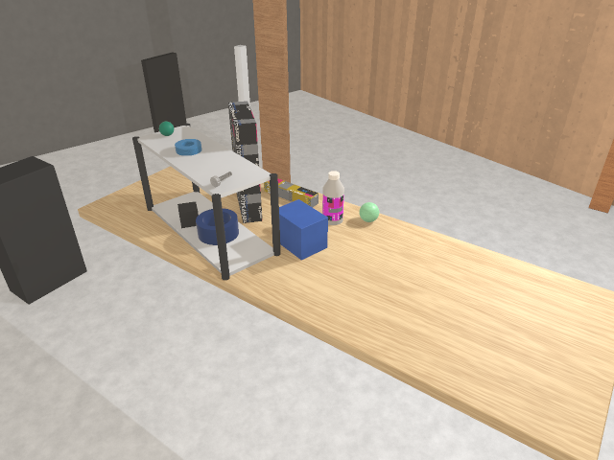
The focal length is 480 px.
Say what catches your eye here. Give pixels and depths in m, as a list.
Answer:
- block (188, 214): 1.325 m
- box (248, 151): 1.269 m

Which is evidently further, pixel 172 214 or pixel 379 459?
pixel 379 459

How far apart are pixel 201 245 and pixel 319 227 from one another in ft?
1.037

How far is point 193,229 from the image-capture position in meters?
1.339

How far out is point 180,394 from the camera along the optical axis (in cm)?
193.7

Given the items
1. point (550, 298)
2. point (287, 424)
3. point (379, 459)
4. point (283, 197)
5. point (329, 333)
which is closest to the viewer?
point (329, 333)

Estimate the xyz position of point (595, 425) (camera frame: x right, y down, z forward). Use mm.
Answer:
(497, 337, 836)

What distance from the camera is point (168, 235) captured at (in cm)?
133.3

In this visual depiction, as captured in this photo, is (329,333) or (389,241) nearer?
(329,333)

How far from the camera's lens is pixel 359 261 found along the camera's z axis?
4.041 ft

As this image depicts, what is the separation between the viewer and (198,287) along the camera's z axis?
8.160ft

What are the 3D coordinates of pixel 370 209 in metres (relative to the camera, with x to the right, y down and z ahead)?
(0.178, -0.057, 1.350)

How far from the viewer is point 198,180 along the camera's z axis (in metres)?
1.111

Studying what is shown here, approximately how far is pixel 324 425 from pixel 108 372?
931mm

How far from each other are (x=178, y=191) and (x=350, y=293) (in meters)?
0.713

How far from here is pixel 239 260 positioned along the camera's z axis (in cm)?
121.9

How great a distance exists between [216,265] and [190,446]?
904mm

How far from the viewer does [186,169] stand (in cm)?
116.2
